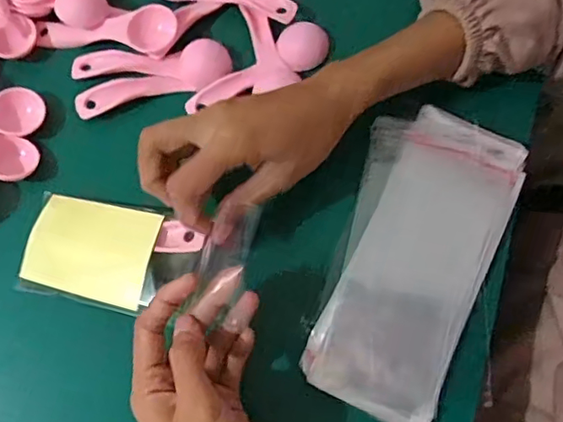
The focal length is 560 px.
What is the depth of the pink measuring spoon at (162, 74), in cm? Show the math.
Opposite edges: (75, 97), (231, 57)
Physical size across the line of sight ≈ 11.5 cm
Apparent size = √((231 − 75)² + (97 − 57)²) = 161 px
Depth = focal length × physical size / apparent size = 560 × 11.5 / 161 = 40.0 cm
